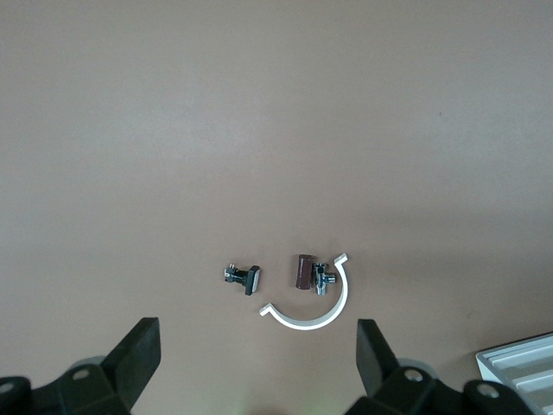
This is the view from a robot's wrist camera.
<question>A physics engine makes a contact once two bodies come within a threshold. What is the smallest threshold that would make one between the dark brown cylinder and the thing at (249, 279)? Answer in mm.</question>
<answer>about 70 millimetres</answer>
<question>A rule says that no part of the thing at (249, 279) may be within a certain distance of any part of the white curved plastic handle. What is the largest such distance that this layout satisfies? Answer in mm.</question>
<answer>about 37 millimetres</answer>
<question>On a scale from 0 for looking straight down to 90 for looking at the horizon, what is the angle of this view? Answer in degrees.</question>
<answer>about 8 degrees</answer>
